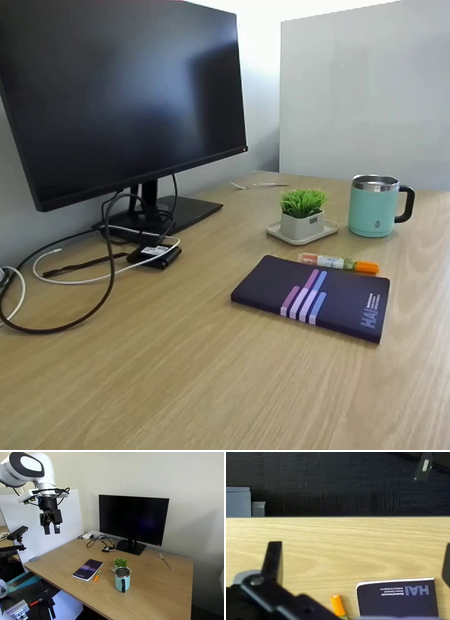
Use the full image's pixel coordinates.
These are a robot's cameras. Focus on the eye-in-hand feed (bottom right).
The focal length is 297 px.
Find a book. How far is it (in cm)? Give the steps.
Location: (397, 599)
Edges: (357, 601), (436, 597)
Span in the image = √((436 - 357)² + (601 - 597)²) = 79 px
Physical span ≈ 13.5 cm
Depth = focal length · physical span / span in the image = 297 · 13.5 / 79 = 50.8 cm
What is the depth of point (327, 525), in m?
0.559
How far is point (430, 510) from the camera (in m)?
1.279
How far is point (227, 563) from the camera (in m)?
0.613
